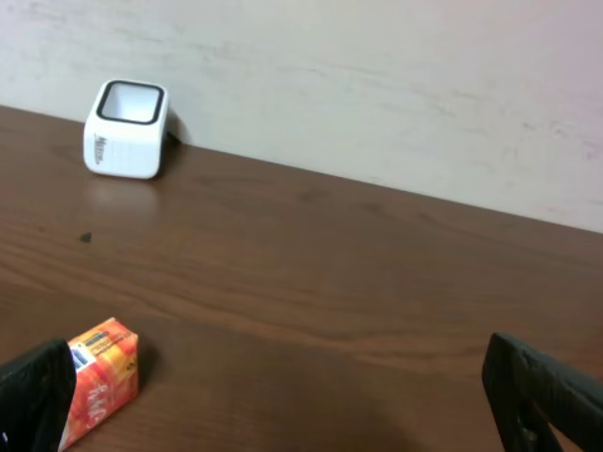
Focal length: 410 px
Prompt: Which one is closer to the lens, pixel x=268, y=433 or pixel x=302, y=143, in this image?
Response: pixel x=268, y=433

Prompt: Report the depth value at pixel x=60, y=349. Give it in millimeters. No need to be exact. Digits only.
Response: 86

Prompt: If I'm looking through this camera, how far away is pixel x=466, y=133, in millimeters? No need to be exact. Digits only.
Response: 567

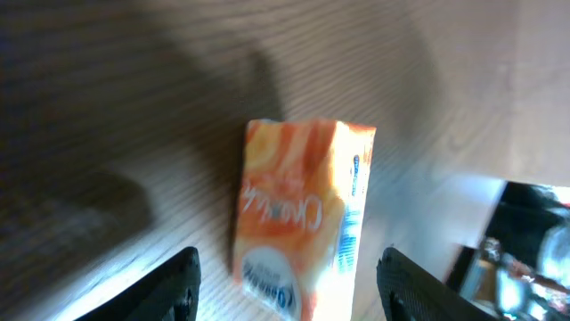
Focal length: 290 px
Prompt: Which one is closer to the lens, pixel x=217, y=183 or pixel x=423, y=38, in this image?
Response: pixel x=217, y=183

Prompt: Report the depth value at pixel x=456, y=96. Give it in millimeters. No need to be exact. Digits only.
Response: 336

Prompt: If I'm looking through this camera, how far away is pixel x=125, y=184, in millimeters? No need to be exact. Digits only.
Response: 96

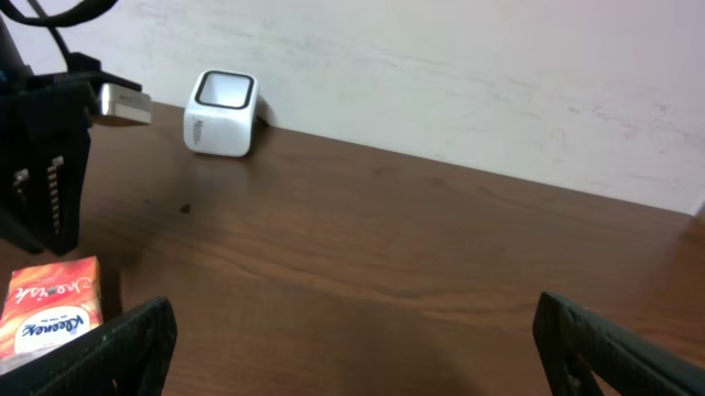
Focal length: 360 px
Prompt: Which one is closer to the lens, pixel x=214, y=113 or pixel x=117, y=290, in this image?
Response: pixel x=117, y=290

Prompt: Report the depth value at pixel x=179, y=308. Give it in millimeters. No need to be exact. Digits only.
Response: 276

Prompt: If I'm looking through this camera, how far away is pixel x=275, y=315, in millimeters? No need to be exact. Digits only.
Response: 285

